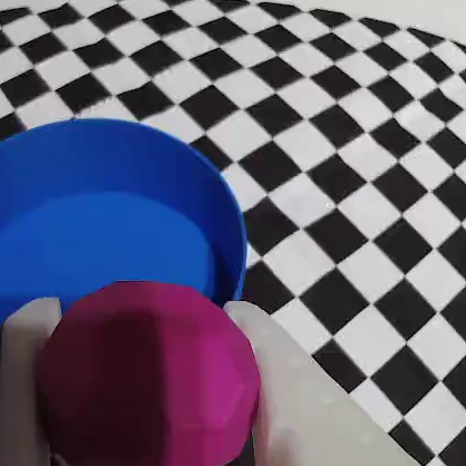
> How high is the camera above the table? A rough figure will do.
20 centimetres.
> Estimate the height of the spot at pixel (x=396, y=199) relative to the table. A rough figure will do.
0 centimetres.
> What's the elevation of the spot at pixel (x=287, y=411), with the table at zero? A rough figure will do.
11 centimetres.
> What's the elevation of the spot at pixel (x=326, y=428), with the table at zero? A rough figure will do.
11 centimetres.
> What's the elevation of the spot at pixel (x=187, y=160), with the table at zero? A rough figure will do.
3 centimetres.
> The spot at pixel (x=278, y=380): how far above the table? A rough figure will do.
11 centimetres.
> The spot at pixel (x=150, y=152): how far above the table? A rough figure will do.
3 centimetres.
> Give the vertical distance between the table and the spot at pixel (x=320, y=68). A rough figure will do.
0 centimetres.
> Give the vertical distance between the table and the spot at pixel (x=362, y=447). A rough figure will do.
12 centimetres.
